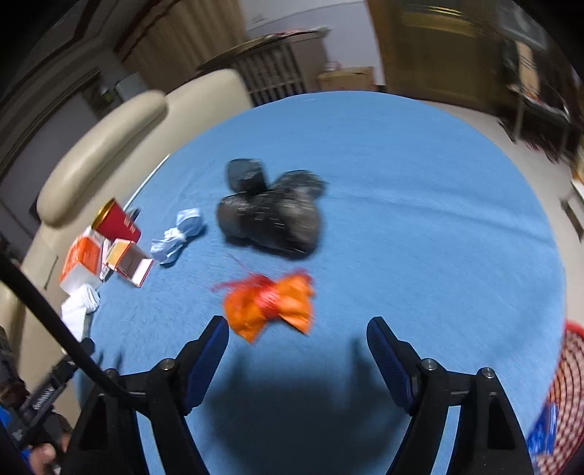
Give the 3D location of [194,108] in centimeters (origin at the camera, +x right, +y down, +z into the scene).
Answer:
(-34.0, -50.0, 58.0)

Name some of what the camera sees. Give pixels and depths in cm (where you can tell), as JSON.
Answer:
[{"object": "red mesh basket", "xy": [564, 398]}, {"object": "orange wrapper", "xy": [269, 304], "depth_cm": 15.6}, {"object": "blue tissue", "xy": [180, 234], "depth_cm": 24.7}]

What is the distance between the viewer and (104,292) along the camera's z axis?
0.288 metres

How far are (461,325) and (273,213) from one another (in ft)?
0.550

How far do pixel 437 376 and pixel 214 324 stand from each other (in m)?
0.102

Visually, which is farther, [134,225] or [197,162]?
[197,162]

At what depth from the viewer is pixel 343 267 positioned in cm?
18.1

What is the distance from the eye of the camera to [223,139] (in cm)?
45.9

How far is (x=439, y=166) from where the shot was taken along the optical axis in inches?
8.34

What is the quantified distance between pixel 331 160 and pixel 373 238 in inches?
5.53

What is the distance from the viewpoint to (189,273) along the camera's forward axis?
236mm

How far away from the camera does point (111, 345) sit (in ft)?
0.708

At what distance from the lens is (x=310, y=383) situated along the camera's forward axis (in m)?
0.138

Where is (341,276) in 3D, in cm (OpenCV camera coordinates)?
(3.8, 1.6, 17.7)

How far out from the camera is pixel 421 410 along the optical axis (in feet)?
0.158

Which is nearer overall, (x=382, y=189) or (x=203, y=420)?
(x=203, y=420)

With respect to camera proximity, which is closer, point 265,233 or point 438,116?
point 265,233

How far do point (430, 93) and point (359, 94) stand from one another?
2.061 metres
